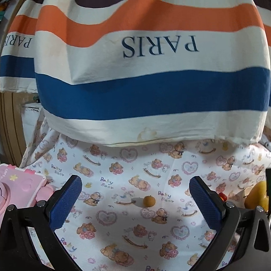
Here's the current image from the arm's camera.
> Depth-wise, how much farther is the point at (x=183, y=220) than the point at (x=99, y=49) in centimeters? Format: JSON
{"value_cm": 3.2}
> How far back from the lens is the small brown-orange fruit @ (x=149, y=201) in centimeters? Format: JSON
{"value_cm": 21.3}
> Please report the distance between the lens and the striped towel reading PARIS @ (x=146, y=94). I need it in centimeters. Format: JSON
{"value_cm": 17.9}
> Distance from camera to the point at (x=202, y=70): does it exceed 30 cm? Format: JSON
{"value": false}
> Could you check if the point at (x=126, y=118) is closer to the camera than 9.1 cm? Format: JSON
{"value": false}
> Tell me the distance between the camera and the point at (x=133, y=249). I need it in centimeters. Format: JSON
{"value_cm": 13.3}
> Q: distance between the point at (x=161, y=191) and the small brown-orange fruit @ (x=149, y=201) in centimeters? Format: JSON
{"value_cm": 5.7}
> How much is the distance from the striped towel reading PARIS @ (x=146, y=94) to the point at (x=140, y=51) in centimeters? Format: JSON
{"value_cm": 7.0}
